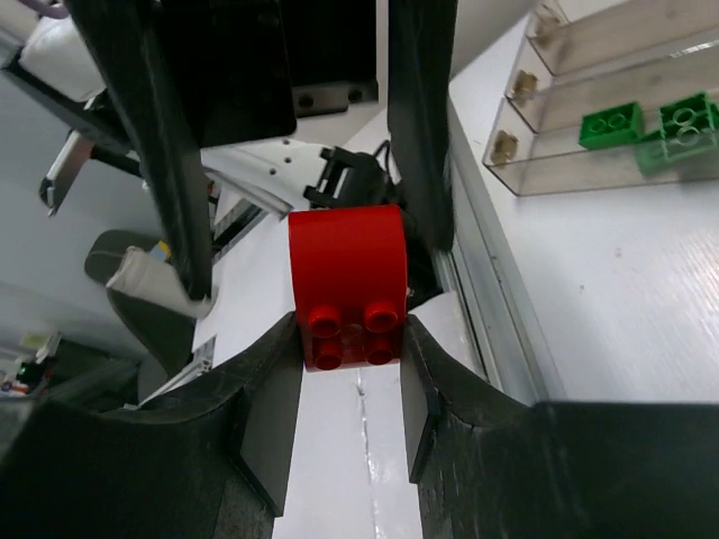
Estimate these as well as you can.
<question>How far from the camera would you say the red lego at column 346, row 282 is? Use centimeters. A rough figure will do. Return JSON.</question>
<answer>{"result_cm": 12}</answer>
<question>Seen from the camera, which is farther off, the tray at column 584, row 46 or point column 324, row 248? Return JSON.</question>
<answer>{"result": "tray at column 584, row 46"}</answer>
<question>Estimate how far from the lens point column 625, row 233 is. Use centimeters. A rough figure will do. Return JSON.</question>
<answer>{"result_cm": 36}</answer>
